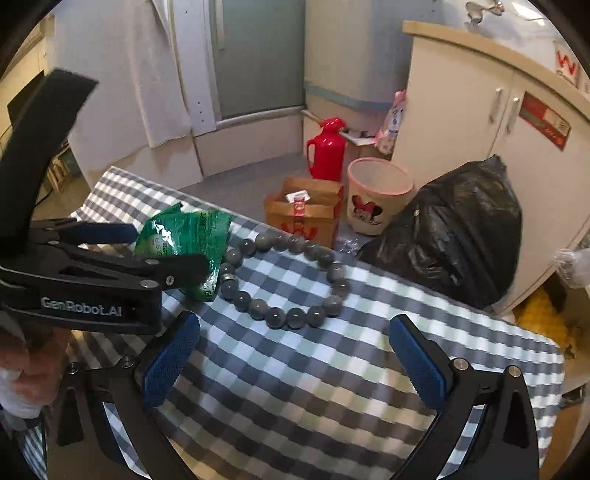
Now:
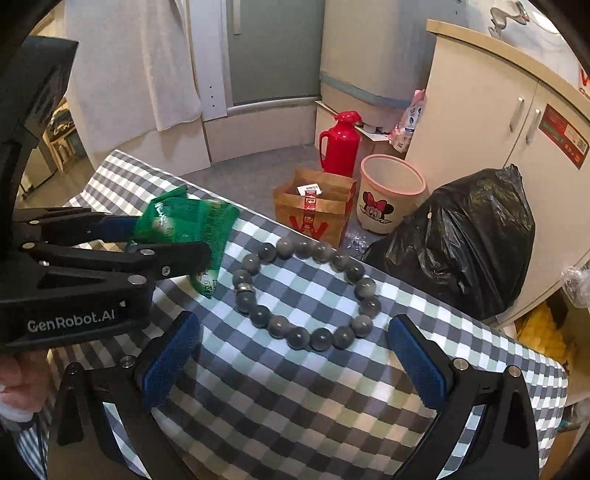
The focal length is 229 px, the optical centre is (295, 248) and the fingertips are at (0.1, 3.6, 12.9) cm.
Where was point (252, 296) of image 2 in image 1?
[235, 284]
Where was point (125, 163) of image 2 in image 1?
[122, 178]
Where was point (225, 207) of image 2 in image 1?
[216, 213]
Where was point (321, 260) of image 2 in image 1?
[296, 251]
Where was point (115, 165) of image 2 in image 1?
[112, 180]
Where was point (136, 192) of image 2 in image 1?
[133, 203]
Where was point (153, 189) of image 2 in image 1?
[149, 200]
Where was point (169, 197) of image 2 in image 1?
[164, 214]
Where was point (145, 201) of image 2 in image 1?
[142, 211]
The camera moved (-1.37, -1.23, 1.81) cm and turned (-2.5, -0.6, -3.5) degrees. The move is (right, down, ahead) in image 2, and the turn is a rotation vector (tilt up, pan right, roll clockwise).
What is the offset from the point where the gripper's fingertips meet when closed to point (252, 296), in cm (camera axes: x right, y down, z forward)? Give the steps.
In image 1: (235, 284)
Lens distortion: small
Without the rotation = (235, 284) rotated by (2.5, 0.6, 3.5) degrees = (236, 270)
Disparity in y = 270 - 296 = -26 px
Pixels from centre = 270 - 248 = 22 px
Depth = (focal length × move down - pixels from centre × move ahead) / disparity = (229 × (-1.23) - 22 × 1.81) / (-26) = (-281.67 - 39.82) / (-26) = -321.49 / (-26) = 12.4 cm
Right of the camera = (x - centre x) × depth / focal length = (252 - 295) × 12.4 / 229 = -2.3 cm
Down from the camera = (y - centre y) × depth / focal length = (296 - 248) × 12.4 / 229 = 2.6 cm
From the fingertips = (right, down, depth) - fingertips = (-2.3, 2.6, 12.4) - (0.1, 3.6, 12.9) = (-2.4, -1.0, -0.5) cm
Between the fingers? maybe
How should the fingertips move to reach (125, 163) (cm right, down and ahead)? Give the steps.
In image 1: (122, 178)
Lens distortion: too large to triangulate
Depth by eye ≈ 19.7 cm
Right of the camera ≈ -19.6 cm
Down from the camera ≈ -9.9 cm
From the fingertips = (right, down, depth) - fingertips = (-19.6, -9.9, 19.7) - (0.1, 3.6, 12.9) = (-19.7, -13.5, 6.8) cm
Between the fingers? no
